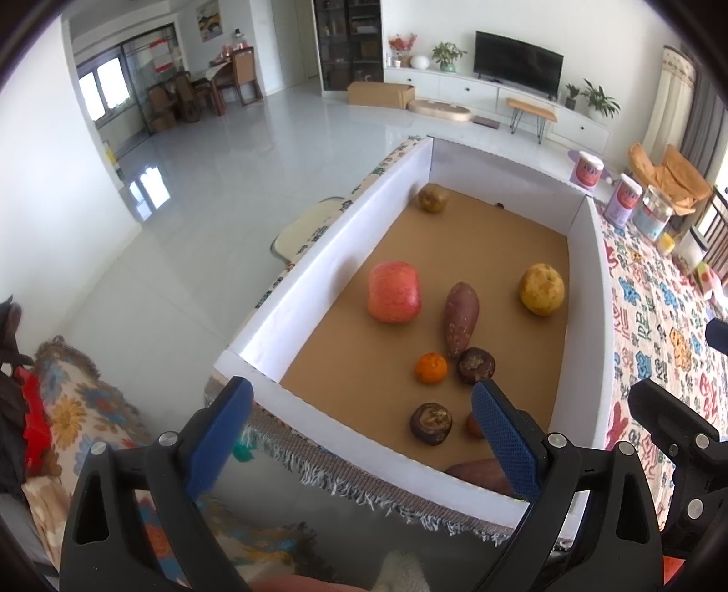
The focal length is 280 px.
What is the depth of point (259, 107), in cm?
276.6
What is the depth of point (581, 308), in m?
0.270
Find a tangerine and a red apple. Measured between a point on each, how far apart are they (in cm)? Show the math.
Tangerine: pixel (430, 368), depth ≈ 26.6 cm
Red apple: pixel (394, 293), depth ≈ 28.0 cm
Difference in the image plane ≈ 8.2 cm
Depth difference = 28.0 - 26.6 = 1.4 cm
Straight-line distance = sqrt(difference in the image plane^2 + depth difference^2) = sqrt(8.2^2 + 1.4^2) = 8.3 cm
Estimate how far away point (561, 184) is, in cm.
34.7
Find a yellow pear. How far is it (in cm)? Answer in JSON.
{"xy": [542, 289], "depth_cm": 28.4}
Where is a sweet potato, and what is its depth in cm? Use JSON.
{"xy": [461, 318], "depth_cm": 28.6}
